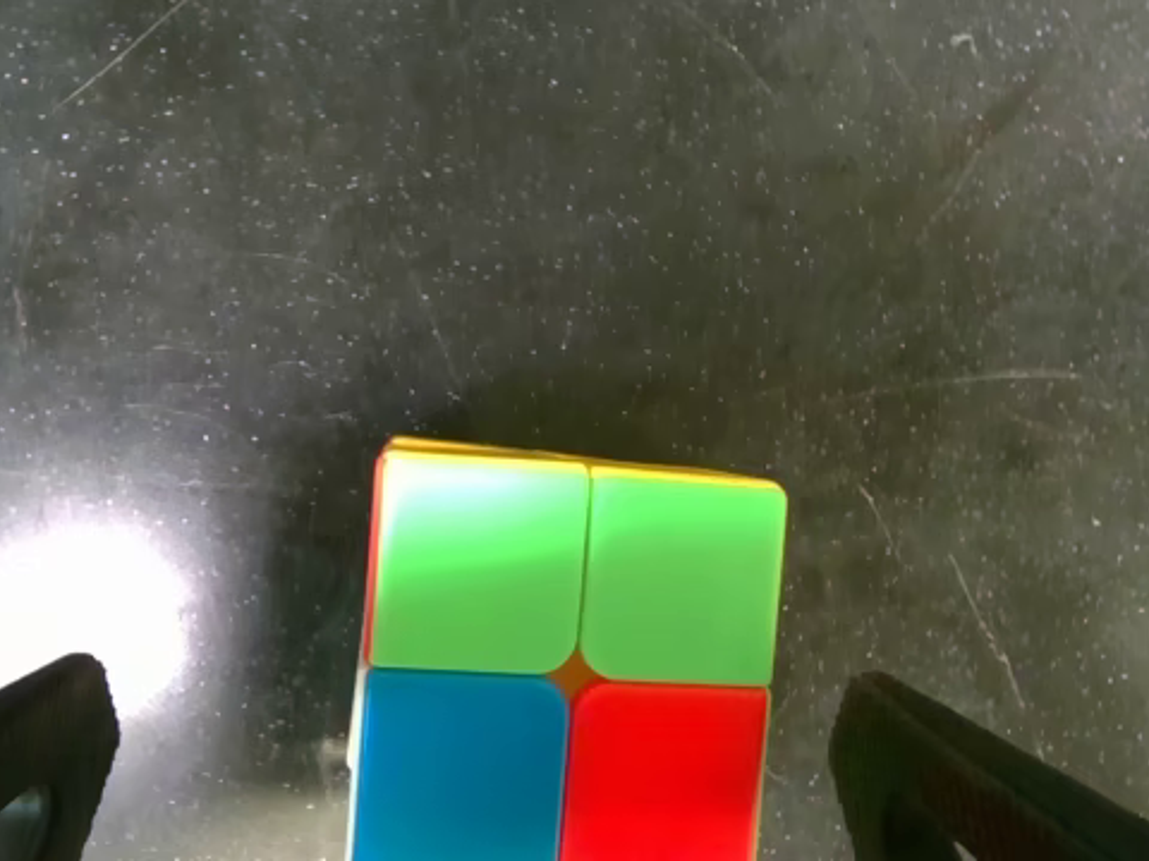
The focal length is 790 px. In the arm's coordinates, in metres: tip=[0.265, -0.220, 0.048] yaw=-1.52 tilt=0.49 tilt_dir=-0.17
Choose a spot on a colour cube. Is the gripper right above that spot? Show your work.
Colour cube: pixel (578, 634)
Spot straight below the gripper: (477, 678)
Offset right in the picture ≈ 0.011 m
Offset up in the picture ≈ 0.007 m
Picture right, in the arm's axes = (cos(yaw), sin(yaw)) = (cos(-1.52), sin(-1.52)) = (0.051, -0.999)
Picture up, in the arm's axes = (-sin(yaw), cos(yaw)) = (0.999, 0.051)
Move = offset right * picture right + offset up * picture up = 0.011 * (0.051, -0.999) + 0.007 * (0.999, 0.051) = (0.008, -0.011) m
New position = tip + move = (0.265, -0.220) + (0.008, -0.011) = (0.273, -0.231) m
Length of the move = sqrt(0.008^2 + (-0.011)^2) = 0.014 m
Lined up (within 0.02 m)? 0.014 < 0.02, so yes
